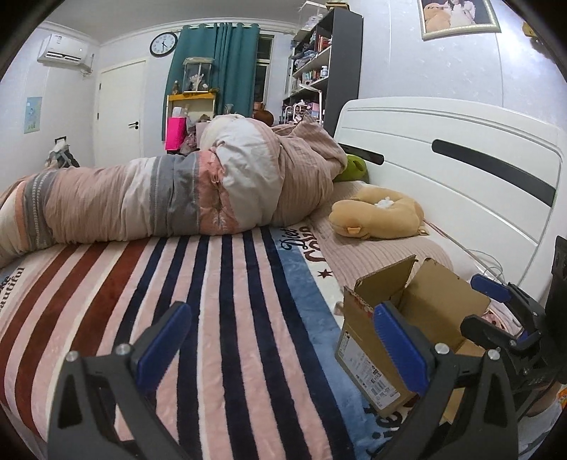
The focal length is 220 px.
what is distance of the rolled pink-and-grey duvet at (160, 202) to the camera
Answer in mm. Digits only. 544
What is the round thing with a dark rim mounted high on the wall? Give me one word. Clock
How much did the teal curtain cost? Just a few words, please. Can't tell from the photo.
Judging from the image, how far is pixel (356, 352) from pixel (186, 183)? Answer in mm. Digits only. 588
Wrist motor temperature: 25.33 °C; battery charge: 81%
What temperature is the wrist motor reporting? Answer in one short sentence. The wrist motor is reporting 25.33 °C.
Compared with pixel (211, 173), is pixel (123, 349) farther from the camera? No.
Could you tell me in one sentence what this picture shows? A bedroom with a striped bed that has bunched-up bedding, a plush toy and an open cardboard box on it, with dark robot grippers with blue fingers reaching in from both sides.
